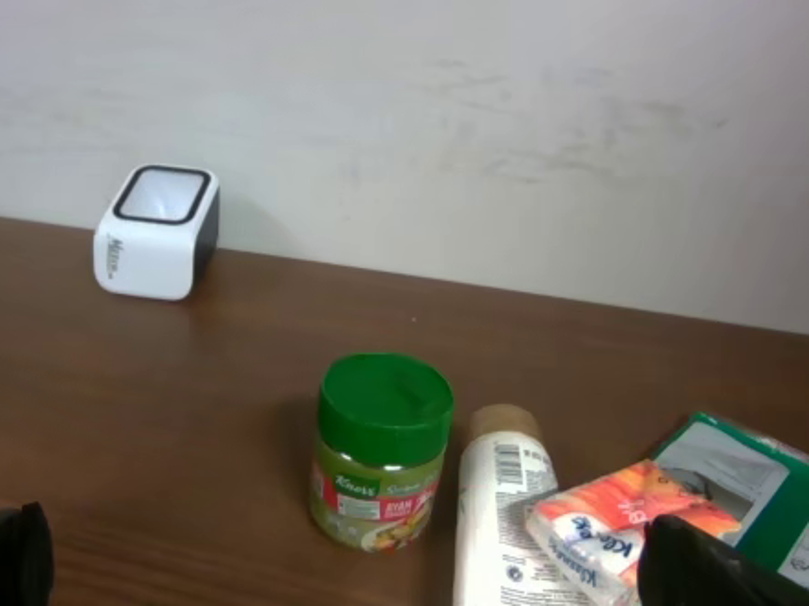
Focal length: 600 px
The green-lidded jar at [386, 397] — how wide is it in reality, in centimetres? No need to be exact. 6 centimetres
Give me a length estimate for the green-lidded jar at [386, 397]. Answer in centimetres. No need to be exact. 10 centimetres
